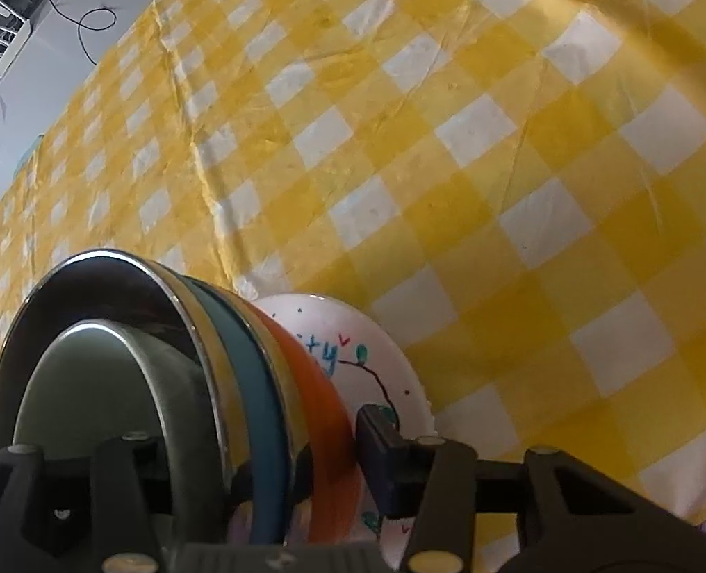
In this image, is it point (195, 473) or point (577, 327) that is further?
point (577, 327)

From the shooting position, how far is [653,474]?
14.1cm

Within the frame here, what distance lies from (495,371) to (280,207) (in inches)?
5.49

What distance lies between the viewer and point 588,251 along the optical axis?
0.576 ft

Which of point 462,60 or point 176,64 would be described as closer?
point 462,60

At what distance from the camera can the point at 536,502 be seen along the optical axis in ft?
0.239

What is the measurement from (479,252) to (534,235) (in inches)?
0.90

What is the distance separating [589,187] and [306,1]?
9.00 inches

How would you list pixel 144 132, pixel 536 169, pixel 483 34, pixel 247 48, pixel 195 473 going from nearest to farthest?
pixel 195 473 → pixel 536 169 → pixel 483 34 → pixel 247 48 → pixel 144 132

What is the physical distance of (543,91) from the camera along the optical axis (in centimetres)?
20.1

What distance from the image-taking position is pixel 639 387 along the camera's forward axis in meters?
0.153

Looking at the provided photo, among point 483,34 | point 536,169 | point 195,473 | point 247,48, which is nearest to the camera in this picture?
point 195,473

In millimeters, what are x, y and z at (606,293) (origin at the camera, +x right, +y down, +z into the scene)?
(89, 2, 168)

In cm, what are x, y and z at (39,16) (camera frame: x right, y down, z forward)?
(-88.5, -80.7, 117.2)

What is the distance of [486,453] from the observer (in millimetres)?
175

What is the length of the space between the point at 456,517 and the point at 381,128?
0.668 ft

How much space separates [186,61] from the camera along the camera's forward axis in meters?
0.367

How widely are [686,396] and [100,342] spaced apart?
177mm

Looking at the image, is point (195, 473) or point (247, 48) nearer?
point (195, 473)

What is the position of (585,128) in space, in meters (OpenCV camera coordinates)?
(0.094, -0.062, 0.187)

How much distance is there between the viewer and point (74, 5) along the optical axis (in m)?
1.160

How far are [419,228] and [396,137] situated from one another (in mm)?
50

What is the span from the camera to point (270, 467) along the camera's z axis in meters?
0.101
